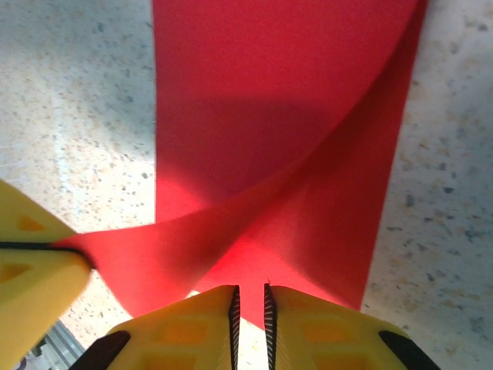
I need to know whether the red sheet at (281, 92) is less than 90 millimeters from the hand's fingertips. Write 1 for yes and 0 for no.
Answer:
1
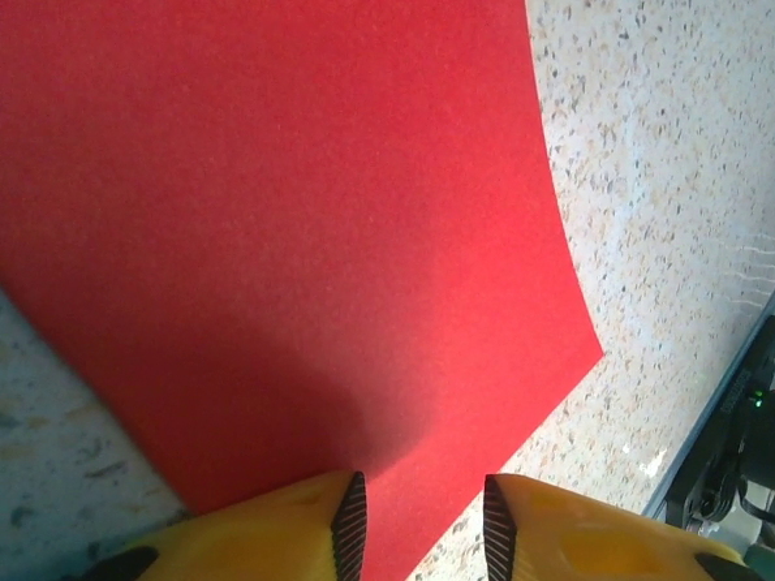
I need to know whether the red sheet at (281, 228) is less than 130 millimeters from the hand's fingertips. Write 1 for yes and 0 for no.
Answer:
1
